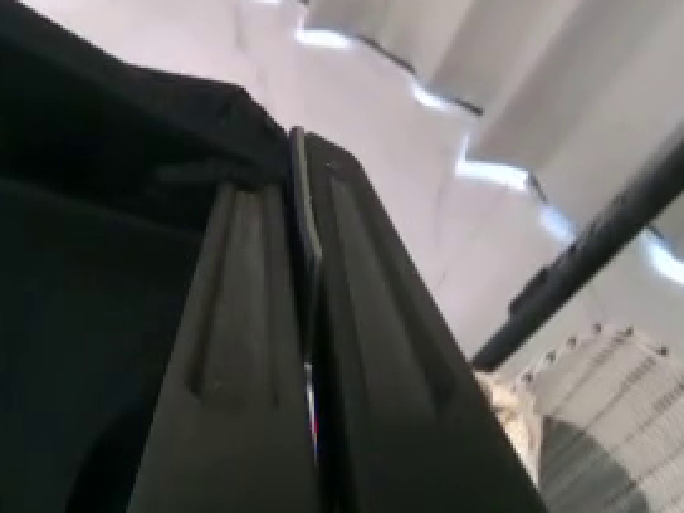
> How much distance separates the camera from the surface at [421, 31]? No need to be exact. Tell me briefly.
It's roughly 1.5 m from the lens.
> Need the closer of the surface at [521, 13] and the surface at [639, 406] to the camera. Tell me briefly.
The surface at [639, 406] is closer.
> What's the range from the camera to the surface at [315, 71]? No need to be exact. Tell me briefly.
Depth: 1.5 m.
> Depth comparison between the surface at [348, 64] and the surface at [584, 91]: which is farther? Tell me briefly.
The surface at [348, 64] is further.
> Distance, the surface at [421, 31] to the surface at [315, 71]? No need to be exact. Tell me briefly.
~0.2 m
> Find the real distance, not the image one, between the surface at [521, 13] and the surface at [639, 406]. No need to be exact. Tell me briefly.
Somewhere around 0.7 m.
